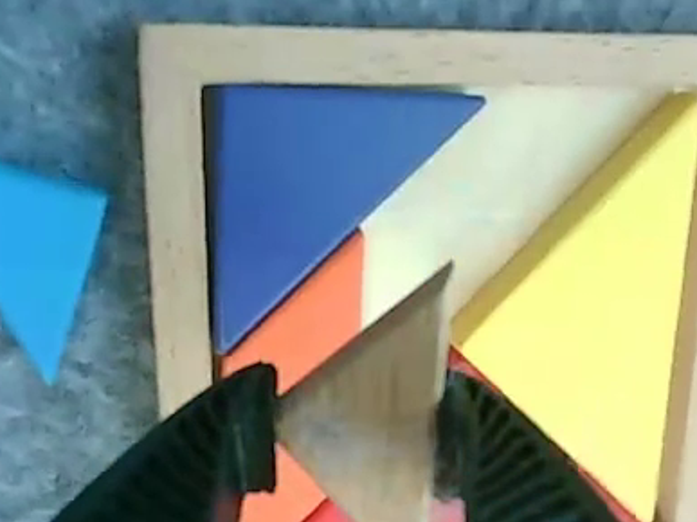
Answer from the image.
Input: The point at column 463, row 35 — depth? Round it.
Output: ~14 cm
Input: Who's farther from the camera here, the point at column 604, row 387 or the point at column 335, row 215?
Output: the point at column 604, row 387
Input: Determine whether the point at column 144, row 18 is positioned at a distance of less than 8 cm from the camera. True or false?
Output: false
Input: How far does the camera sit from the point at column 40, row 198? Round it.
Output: ~13 cm
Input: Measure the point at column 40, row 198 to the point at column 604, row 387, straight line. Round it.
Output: ~12 cm
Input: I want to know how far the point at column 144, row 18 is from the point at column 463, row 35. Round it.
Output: ~5 cm
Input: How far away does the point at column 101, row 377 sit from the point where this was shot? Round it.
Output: ~15 cm
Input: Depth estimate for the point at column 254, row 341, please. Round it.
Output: ~15 cm
